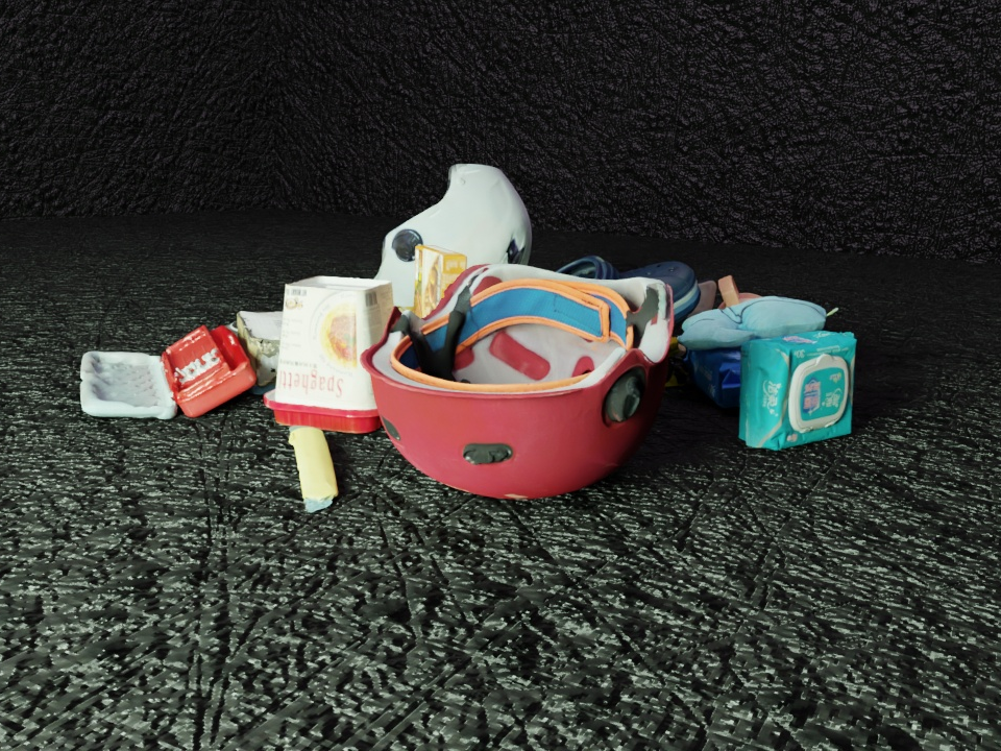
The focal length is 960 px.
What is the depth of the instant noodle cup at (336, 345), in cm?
86.2
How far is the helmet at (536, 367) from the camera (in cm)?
68.8
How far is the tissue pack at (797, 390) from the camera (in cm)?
84.9
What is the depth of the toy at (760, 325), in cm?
98.8
